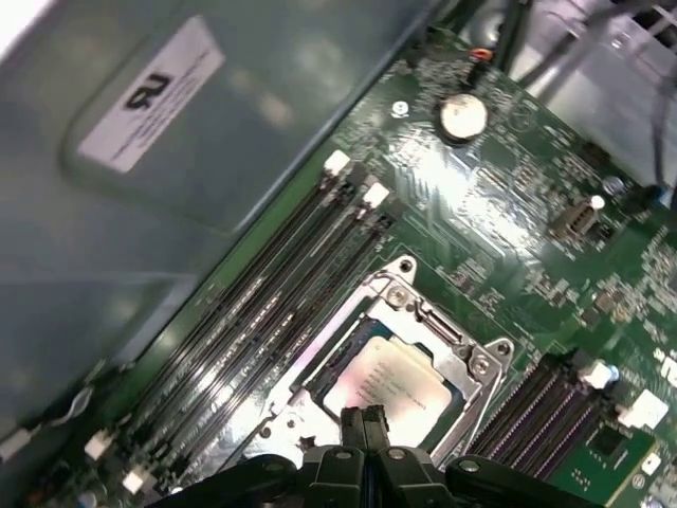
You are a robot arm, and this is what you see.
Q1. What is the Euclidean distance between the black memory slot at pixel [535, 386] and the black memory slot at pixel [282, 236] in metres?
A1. 0.127 meters

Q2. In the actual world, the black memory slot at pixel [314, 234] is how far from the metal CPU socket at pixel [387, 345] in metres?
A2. 0.057 meters

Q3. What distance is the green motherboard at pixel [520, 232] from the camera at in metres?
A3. 0.187 meters

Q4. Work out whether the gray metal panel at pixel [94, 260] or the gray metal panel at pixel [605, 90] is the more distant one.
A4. the gray metal panel at pixel [605, 90]

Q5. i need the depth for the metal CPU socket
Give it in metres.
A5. 0.177 meters

